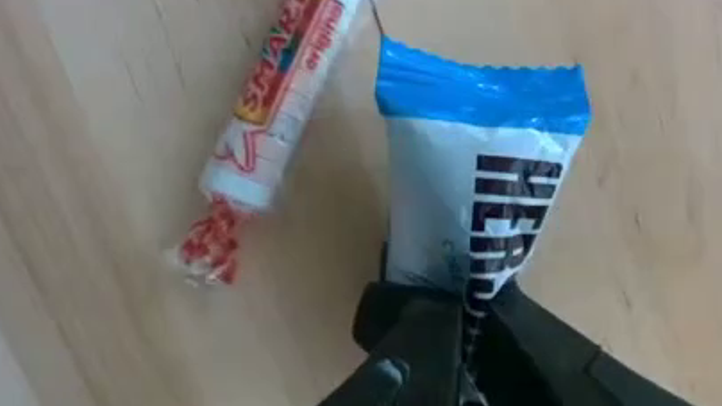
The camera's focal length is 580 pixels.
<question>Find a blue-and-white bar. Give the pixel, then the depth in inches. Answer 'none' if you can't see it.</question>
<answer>(481, 186), 3.2 in</answer>
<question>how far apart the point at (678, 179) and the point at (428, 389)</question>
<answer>2.6 in</answer>
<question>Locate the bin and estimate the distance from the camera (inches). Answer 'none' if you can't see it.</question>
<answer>none</answer>
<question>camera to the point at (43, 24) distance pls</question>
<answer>3.8 in</answer>
